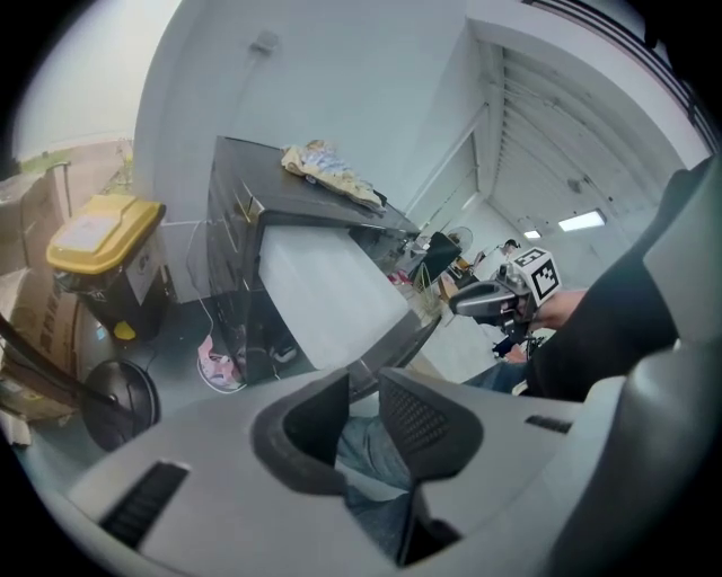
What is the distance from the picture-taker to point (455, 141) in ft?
4.673

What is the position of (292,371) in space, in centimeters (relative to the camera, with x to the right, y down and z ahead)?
(-36.8, 45.0, 81.3)

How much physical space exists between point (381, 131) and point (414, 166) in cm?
65.5

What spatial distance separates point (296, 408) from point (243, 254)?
0.247 metres

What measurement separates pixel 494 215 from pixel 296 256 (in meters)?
6.136

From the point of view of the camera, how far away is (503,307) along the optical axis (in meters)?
0.239

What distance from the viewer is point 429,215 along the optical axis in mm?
3233

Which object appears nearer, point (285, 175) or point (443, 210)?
point (285, 175)

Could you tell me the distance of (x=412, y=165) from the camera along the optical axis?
4.533ft

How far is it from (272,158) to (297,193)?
0.236 metres

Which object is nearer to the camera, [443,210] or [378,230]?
[378,230]

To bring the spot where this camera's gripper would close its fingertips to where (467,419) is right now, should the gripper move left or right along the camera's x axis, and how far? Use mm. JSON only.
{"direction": "right", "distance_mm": 32}

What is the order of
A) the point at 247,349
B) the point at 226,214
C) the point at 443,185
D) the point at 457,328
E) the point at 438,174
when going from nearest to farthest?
the point at 226,214 → the point at 247,349 → the point at 438,174 → the point at 443,185 → the point at 457,328

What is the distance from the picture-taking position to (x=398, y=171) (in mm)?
1349

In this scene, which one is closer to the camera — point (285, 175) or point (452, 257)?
point (285, 175)

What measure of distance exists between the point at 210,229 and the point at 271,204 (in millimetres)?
456

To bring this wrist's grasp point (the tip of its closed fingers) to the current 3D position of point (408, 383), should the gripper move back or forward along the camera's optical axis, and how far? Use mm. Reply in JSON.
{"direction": "back", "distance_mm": 24}

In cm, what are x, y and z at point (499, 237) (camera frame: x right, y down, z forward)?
(418.2, -152.6, 422.6)

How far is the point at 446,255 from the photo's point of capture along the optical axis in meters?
2.618

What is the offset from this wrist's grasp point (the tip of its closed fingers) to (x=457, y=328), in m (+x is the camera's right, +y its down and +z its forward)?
(1.825, 0.742, 2.842)

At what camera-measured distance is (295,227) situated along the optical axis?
233 mm

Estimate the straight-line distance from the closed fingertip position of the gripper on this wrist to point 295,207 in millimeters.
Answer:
216

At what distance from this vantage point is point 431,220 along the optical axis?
11.623 feet

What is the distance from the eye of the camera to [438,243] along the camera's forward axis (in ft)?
8.917

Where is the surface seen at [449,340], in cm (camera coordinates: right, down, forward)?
(146.1, 89.8, 257.1)

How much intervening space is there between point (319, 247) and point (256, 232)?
93 millimetres

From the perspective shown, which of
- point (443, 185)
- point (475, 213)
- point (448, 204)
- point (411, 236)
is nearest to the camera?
point (411, 236)
